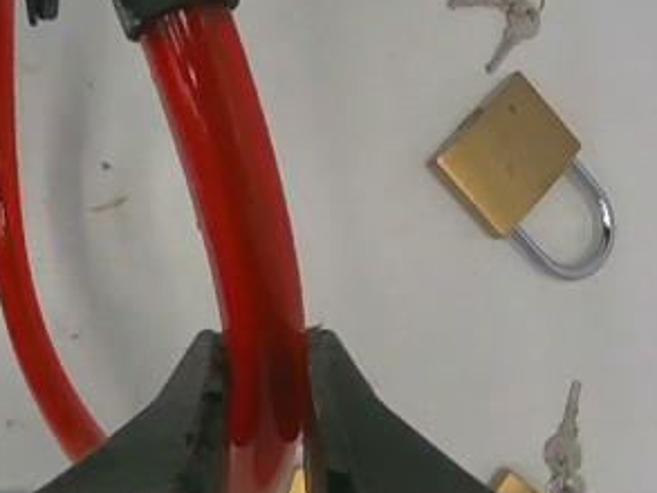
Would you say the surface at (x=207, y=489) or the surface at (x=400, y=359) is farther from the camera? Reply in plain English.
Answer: the surface at (x=400, y=359)
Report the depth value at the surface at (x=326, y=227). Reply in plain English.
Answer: I'd estimate 39.9 centimeters.
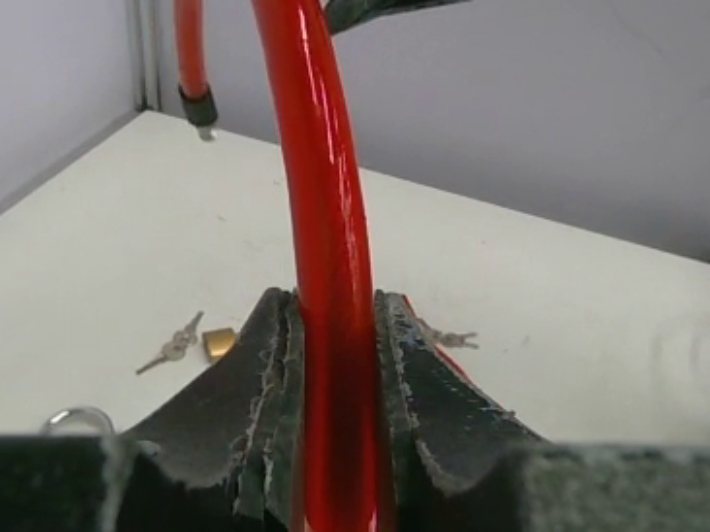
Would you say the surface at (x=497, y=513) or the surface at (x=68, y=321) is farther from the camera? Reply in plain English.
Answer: the surface at (x=68, y=321)
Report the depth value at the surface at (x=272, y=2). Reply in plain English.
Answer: I'd estimate 12.9 centimeters.
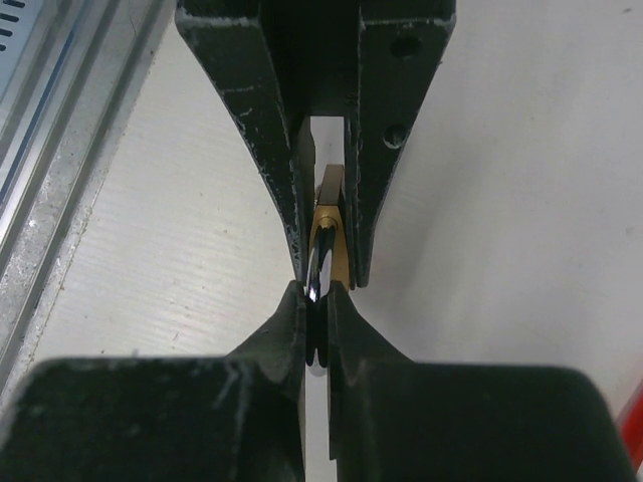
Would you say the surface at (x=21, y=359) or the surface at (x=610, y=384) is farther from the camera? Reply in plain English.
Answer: the surface at (x=21, y=359)
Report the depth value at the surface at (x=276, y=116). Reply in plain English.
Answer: I'd estimate 11.5 centimeters.
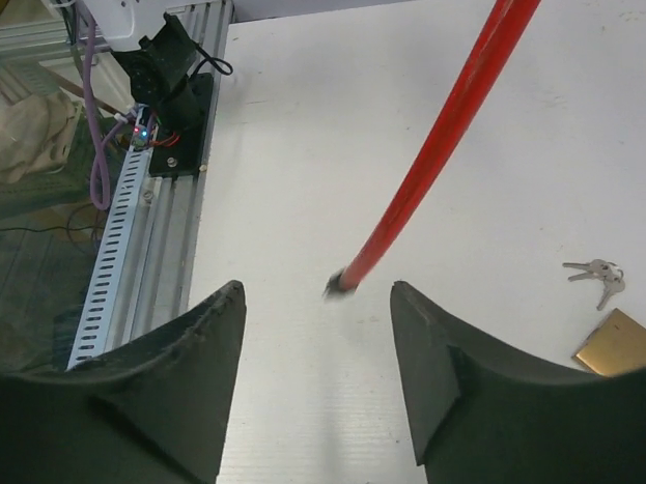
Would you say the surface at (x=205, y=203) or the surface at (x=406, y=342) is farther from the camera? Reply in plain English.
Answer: the surface at (x=205, y=203)
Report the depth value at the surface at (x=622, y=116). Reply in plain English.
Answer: I'd estimate 50.6 centimeters.
